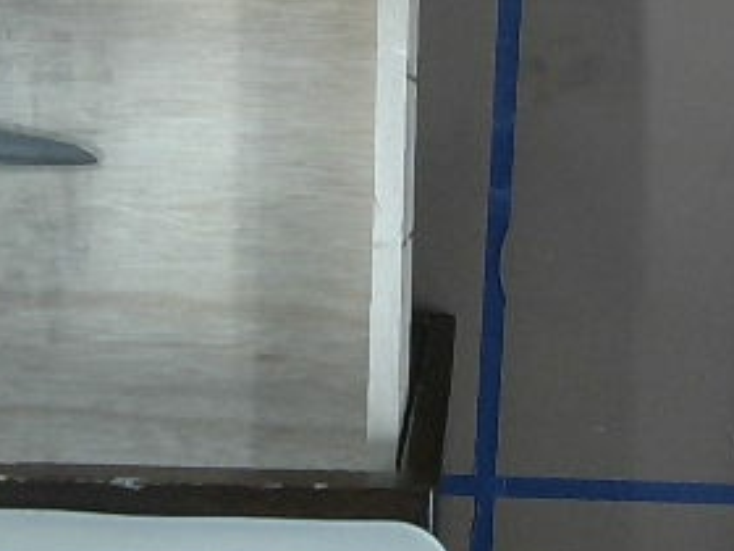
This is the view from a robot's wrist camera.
The distance from the camera to the point at (654, 250) is 53.3 centimetres.
The point at (93, 379) is at a depth of 44.1 centimetres.
Between the point at (695, 74) and the point at (381, 171), the distance is 20.3 centimetres.
The distance from the point at (263, 463) to the point at (654, 250) is 20.3 centimetres.
The camera is separated from the point at (695, 74) by 51.4 centimetres.
